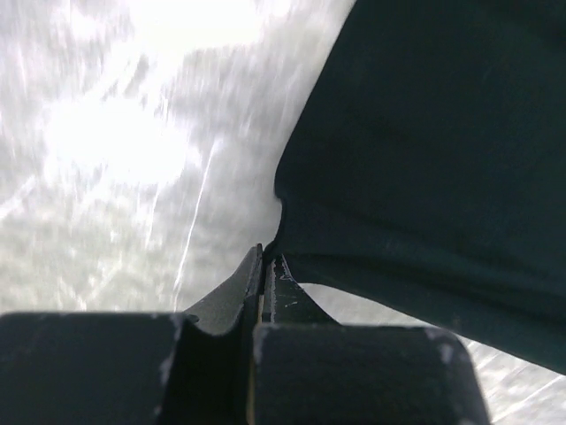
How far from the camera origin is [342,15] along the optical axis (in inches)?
6.73

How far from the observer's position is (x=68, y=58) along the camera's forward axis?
162mm

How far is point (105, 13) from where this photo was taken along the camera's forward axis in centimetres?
15.7

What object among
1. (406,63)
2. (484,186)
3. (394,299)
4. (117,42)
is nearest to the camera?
(117,42)

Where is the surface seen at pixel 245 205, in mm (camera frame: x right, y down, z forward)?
(-21, -5, 204)

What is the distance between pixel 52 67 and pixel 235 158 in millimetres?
96

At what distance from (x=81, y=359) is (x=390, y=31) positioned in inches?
7.64

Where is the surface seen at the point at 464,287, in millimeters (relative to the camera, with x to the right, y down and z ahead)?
(128, 51, 240)

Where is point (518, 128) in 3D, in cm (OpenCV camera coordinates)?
(14.0, -5.1, 20.3)

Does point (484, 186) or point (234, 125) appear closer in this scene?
point (234, 125)

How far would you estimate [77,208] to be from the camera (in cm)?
19.0

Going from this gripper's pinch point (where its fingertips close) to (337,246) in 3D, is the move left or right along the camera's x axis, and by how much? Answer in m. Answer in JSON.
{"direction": "right", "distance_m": 0.041}

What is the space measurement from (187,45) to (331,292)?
17.2 cm

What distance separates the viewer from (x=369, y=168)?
0.203 metres

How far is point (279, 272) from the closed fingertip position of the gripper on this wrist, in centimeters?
3.8

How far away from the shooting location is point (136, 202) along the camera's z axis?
19.4cm

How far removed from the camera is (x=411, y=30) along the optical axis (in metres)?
0.176

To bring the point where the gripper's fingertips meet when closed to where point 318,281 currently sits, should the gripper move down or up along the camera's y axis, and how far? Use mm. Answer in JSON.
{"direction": "down", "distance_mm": 26}

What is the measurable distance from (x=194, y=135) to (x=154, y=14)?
58mm

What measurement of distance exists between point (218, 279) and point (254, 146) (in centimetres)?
8.8

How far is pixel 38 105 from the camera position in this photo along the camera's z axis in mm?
168

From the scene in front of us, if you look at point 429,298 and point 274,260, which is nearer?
point 274,260

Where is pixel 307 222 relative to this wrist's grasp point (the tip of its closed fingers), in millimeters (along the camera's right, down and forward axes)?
(21, -13, 63)

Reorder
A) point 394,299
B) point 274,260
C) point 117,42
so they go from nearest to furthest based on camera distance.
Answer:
point 274,260
point 117,42
point 394,299

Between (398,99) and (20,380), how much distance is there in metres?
0.197

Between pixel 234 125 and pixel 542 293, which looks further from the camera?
pixel 542 293

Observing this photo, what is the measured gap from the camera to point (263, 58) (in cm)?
17.4
